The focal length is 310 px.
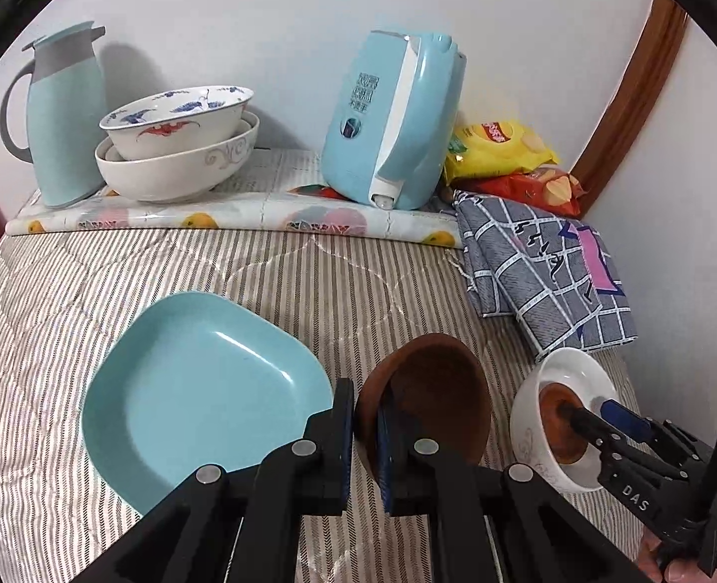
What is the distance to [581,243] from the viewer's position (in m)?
0.320

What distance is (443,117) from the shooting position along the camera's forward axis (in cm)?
27.3

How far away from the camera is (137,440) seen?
0.140 metres

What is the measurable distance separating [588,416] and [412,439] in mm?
177

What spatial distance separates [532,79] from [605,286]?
1.112 feet

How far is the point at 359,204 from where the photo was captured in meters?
0.308

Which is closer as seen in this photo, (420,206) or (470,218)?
(470,218)

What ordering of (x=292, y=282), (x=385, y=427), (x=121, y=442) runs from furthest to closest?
(x=292, y=282) → (x=121, y=442) → (x=385, y=427)

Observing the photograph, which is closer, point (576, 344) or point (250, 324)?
point (250, 324)

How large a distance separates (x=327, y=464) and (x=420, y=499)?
2.6cm

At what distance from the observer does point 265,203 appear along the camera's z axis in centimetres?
27.9

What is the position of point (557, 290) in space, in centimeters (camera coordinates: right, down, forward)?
(21.9, -0.4, 28.8)

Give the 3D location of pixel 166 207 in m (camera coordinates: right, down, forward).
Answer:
(-0.191, -0.086, 0.256)

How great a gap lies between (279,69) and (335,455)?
43.2cm

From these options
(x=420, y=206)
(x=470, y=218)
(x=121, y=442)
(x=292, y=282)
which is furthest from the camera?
(x=420, y=206)

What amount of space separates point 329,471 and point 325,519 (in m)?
0.127

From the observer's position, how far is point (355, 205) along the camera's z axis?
0.301m

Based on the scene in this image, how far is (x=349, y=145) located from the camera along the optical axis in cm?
29.7

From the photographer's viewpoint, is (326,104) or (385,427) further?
(326,104)

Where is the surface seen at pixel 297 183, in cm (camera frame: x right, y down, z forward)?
(-7.4, -13.2, 35.5)

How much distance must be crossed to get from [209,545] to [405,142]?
26.2cm

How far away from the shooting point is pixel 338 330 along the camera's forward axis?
24.4 cm

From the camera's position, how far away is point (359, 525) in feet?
0.505
